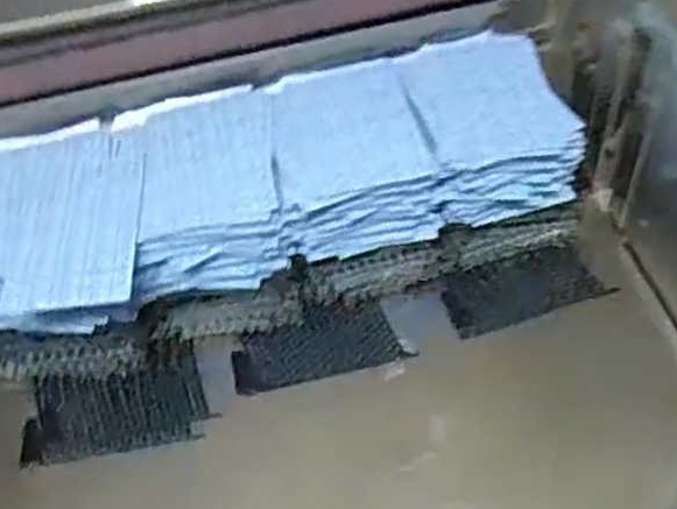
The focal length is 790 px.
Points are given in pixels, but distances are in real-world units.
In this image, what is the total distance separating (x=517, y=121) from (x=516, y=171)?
0.153ft

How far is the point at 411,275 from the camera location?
31.50 inches

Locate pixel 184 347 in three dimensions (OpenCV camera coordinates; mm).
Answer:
(-152, 92, 780)

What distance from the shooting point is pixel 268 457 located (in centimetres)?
73.5

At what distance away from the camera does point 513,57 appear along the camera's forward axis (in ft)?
2.619

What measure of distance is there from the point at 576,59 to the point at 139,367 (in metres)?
0.550

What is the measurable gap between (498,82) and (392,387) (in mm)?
314

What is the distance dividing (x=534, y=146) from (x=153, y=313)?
40.2cm

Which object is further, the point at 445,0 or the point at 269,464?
the point at 445,0

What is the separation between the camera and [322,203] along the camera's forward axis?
2.330 feet

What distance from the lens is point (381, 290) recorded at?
2.623 feet

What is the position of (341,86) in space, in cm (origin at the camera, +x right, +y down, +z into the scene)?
(0.4, -17.1, 80.4)

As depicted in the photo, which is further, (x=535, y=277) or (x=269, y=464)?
(x=535, y=277)

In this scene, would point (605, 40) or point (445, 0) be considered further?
point (445, 0)

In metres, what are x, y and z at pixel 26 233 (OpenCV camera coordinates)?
(-0.289, -0.019, 0.735)

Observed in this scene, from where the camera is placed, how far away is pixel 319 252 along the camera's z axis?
765 millimetres

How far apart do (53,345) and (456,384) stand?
0.390m

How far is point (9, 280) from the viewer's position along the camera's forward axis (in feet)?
2.313

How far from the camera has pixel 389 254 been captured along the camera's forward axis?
79.3 centimetres

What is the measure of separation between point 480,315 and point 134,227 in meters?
0.345

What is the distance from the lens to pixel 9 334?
2.529 feet
